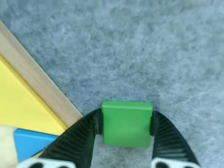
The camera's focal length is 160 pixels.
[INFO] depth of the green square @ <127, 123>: 11.0 cm
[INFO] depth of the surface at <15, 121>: 11.2 cm
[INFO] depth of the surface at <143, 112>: 10.6 cm
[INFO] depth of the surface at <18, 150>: 12.5 cm
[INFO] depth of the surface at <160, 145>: 8.5 cm
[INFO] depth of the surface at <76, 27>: 9.2 cm
